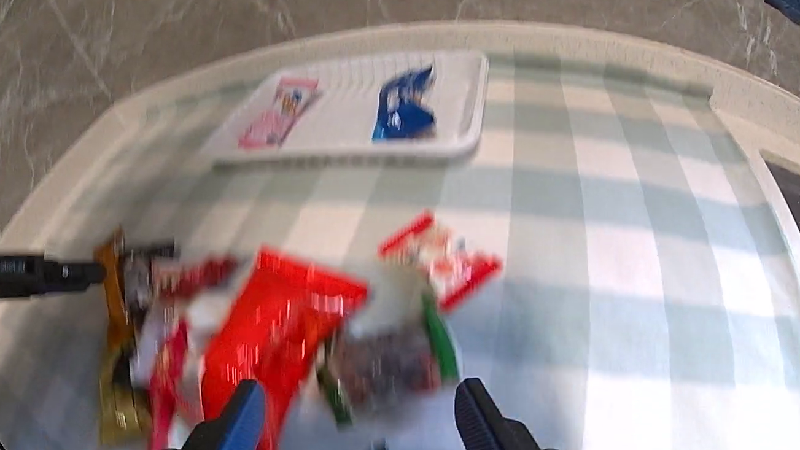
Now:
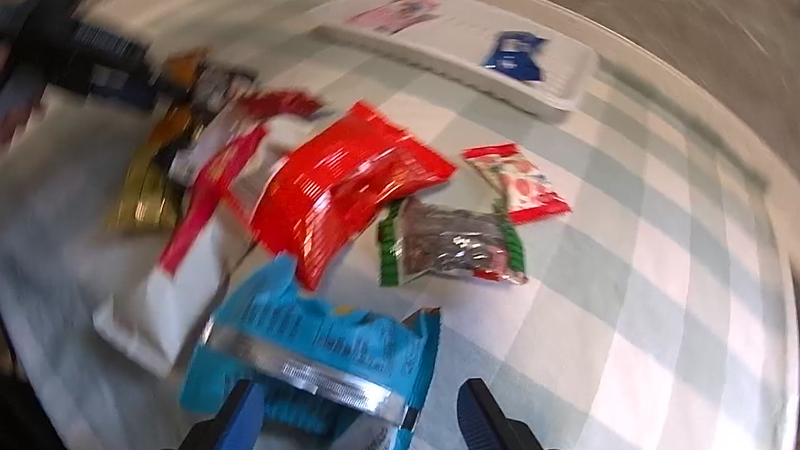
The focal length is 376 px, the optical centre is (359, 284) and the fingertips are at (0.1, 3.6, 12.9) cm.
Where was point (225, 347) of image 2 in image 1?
out of view
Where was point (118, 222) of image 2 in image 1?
[108, 431]
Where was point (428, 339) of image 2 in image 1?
out of view
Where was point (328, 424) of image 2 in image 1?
out of view
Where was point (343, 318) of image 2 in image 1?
out of view
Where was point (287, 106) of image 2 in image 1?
[203, 279]
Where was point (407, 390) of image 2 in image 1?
out of view
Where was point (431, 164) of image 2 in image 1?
[344, 291]
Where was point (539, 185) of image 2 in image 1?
[461, 255]
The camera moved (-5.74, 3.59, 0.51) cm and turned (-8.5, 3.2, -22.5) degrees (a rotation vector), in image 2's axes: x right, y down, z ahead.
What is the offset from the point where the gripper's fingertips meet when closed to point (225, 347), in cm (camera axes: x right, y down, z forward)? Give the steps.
Match in image 1: out of view, so can't triangulate
Depth by eye ≈ 14.0 cm
Right of the camera ≈ -5.3 cm
Down from the camera ≈ 2.5 cm
Offset = (right, down, depth) - fingertips = (-5.3, 2.5, 14.0) - (0.1, 3.6, 12.9) = (-5.4, -1.1, 1.1) cm
Between the fingers? no
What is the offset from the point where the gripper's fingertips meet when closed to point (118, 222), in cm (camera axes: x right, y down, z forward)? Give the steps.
Match in image 1: (108, 431)
Lens distortion: too large to triangulate
Depth by eye ≈ 19.4 cm
Right of the camera ≈ -14.8 cm
Down from the camera ≈ -3.8 cm
Offset = (right, down, depth) - fingertips = (-14.8, -3.8, 19.4) - (0.1, 3.6, 12.9) = (-14.9, -7.4, 6.5) cm
Between the fingers? no
